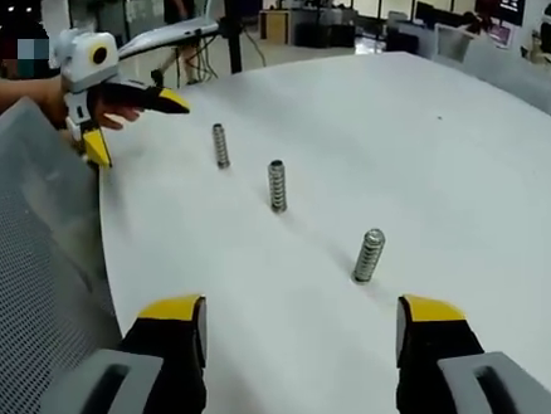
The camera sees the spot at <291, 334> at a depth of 18.3 cm.
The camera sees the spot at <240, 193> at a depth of 30.5 cm.
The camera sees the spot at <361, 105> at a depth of 48.8 cm.
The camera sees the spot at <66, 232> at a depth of 27.0 cm.
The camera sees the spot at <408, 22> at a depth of 368.7 cm.
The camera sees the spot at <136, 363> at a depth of 6.0 cm.
